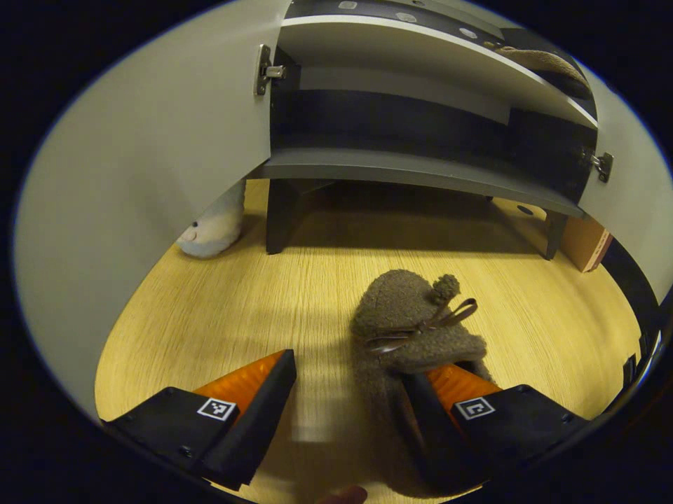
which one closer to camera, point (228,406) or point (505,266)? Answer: Point (228,406)
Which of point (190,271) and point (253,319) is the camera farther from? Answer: Point (190,271)
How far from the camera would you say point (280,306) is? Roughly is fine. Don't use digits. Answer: Twenty-two centimetres
